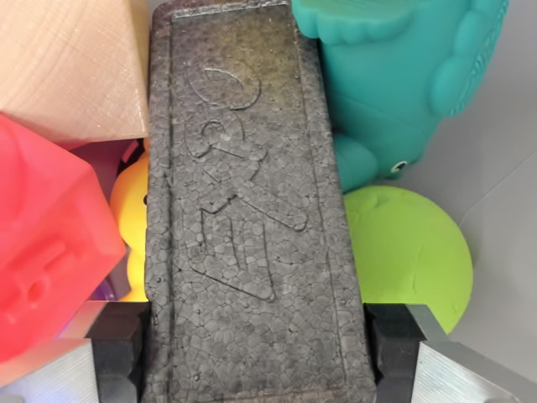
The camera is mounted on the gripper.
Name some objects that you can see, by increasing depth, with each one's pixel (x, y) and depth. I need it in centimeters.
teal rubber toy: [393, 70], 11.8 cm
red plastic toy block: [59, 236], 12.0 cm
light wooden block: [73, 72], 12.3 cm
lime green ball: [407, 249], 12.9 cm
yellow rubber duck: [128, 196], 14.2 cm
purple plastic object: [105, 291], 17.5 cm

